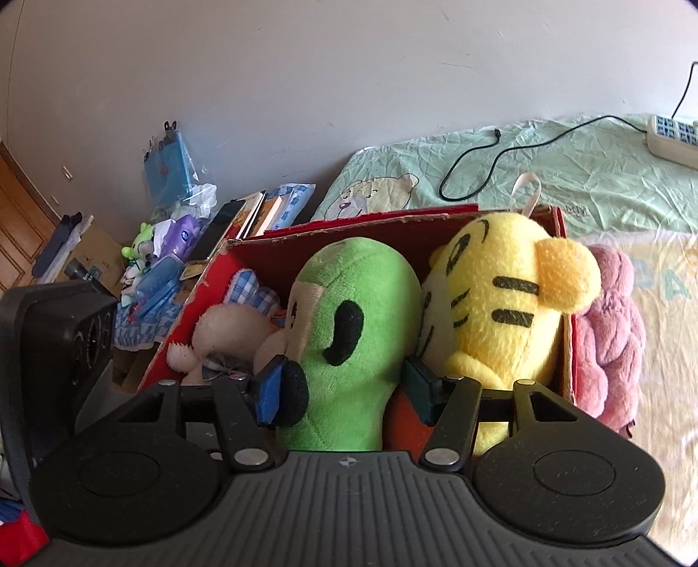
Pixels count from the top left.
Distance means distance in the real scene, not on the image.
The spot at (378, 302) and the spot at (413, 423) are 5.8 centimetres apart.
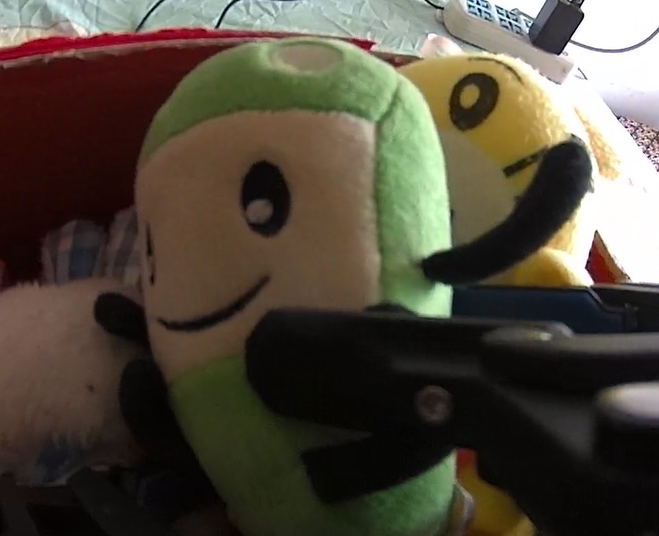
The spot at (290, 438) and the spot at (349, 461) are 1.2 centimetres apart.
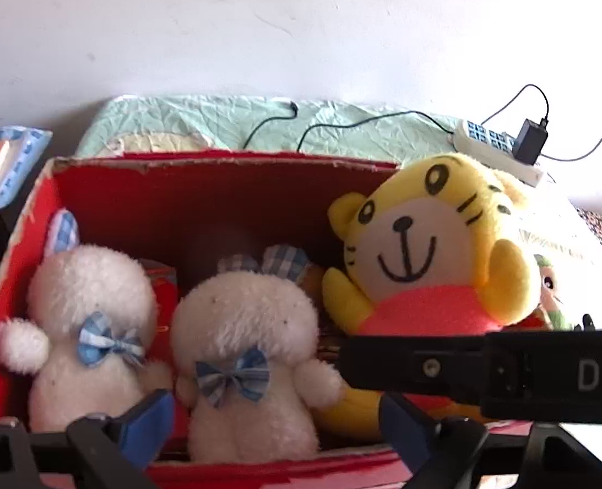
The spot at (374, 237) and the spot at (427, 108) are 56.0 centimetres apart.
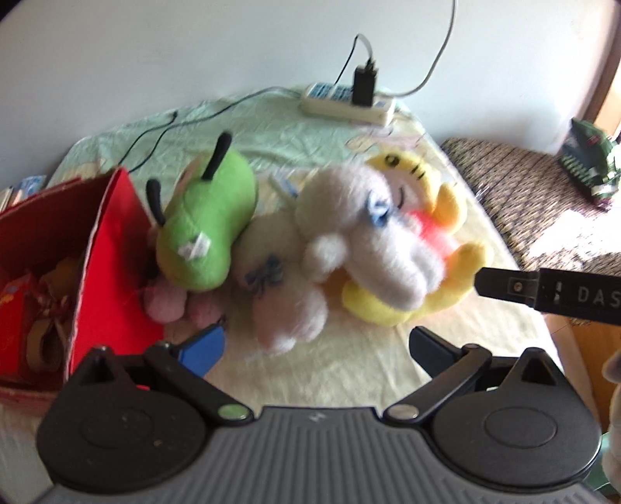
The spot at (97, 248) and the spot at (452, 147) are 77.4 centimetres apart.
